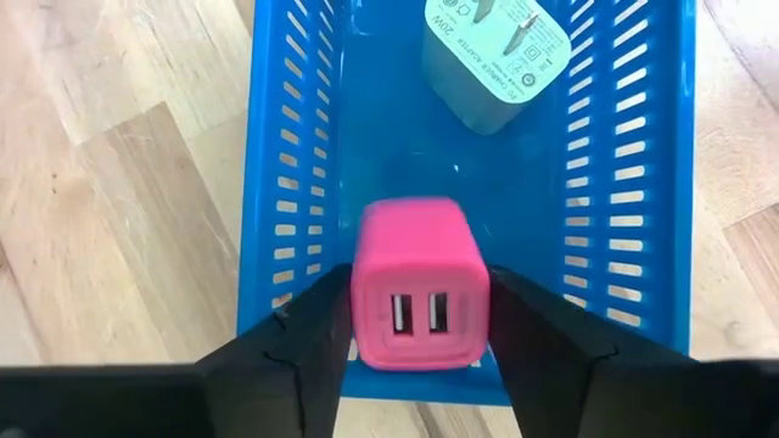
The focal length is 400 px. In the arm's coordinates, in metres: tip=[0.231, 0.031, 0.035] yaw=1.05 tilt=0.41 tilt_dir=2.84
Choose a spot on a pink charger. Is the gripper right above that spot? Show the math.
Pink charger: at (419, 303)
Where the gripper would land: (425, 282)
Offset right in the image ≈ -0.002 m
Offset up in the image ≈ -0.002 m
Image right, in the arm's axes = (cos(yaw), sin(yaw)) = (cos(1.05), sin(1.05)) = (0.498, 0.867)
Image up, in the arm's axes = (-sin(yaw), cos(yaw)) = (-0.867, 0.498)
Move = offset right × image right + offset up × image up = -0.002 × (0.498, 0.867) + (-0.002) × (-0.867, 0.498) = (0.001, -0.003) m
Target = tip + move = (0.231, 0.031) + (0.001, -0.003) = (0.232, 0.028) m
Distance to move = √(0.001² + (-0.003)²) = 0.003 m
Lined up (within 0.02 m)? 0.003 < 0.02, so yes
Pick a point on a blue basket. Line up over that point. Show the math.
Blue basket: at (274, 183)
Where the gripper would land: (425, 282)
Offset right in the image ≈ -0.042 m
Offset up in the image ≈ 0.028 m
Image right, in the arm's axes = (cos(yaw), sin(yaw)) = (cos(1.05), sin(1.05)) = (0.498, 0.867)
Image up, in the arm's axes = (-sin(yaw), cos(yaw)) = (-0.867, 0.498)
Move = offset right × image right + offset up × image up = -0.042 × (0.498, 0.867) + 0.028 × (-0.867, 0.498) = (-0.045, -0.022) m
Target = tip + move = (0.231, 0.031) + (-0.045, -0.022) = (0.186, 0.009) m
Distance to move = √((-0.045)² + (-0.022)²) = 0.050 m
Lined up before moving (within 0.02 m)? 0.050 ≥ 0.02, so no
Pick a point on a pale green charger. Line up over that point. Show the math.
Pale green charger: at (494, 61)
Where the gripper would land: (425, 282)
Offset right in the image ≈ 0.020 m
Offset up in the image ≈ 0.065 m
Image right, in the arm's axes = (cos(yaw), sin(yaw)) = (cos(1.05), sin(1.05)) = (0.498, 0.867)
Image up, in the arm's axes = (-sin(yaw), cos(yaw)) = (-0.867, 0.498)
Move = offset right × image right + offset up × image up = 0.020 × (0.498, 0.867) + 0.065 × (-0.867, 0.498) = (-0.046, 0.050) m
Target = tip + move = (0.231, 0.031) + (-0.046, 0.050) = (0.185, 0.081) m
Distance to move = √((-0.046)² + 0.050²) = 0.068 m
Lined up before moving (within 0.02 m)? 0.068 ≥ 0.02, so no
